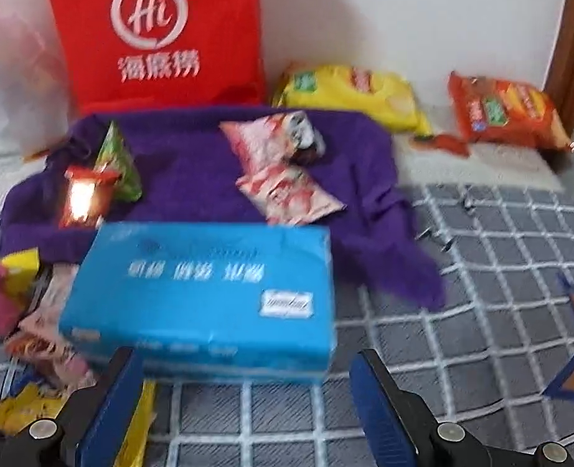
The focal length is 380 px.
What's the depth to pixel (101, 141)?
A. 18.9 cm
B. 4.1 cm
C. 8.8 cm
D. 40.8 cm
D
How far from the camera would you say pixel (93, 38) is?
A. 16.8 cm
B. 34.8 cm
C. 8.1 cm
B
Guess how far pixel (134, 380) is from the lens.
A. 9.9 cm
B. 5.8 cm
A
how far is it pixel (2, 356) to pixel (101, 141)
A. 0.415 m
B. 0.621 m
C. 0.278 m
C
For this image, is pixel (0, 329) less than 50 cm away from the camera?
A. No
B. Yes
B
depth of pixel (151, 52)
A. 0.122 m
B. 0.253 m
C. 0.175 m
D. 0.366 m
D
